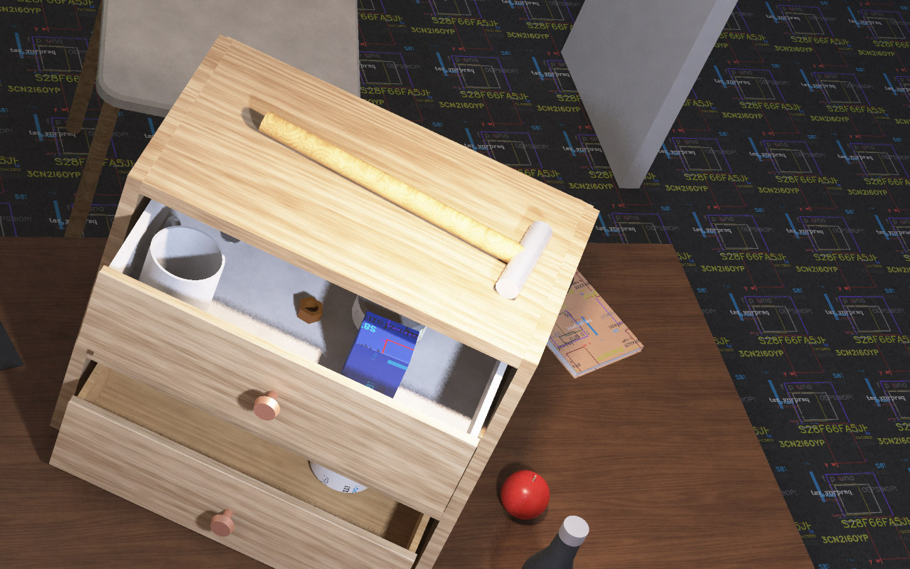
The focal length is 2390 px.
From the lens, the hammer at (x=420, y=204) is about 260cm away.
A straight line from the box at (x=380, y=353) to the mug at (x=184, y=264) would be 25cm long.
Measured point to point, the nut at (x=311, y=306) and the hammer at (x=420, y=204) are 17cm apart.
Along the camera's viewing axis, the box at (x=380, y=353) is 254cm out.
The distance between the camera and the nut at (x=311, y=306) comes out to 265cm.
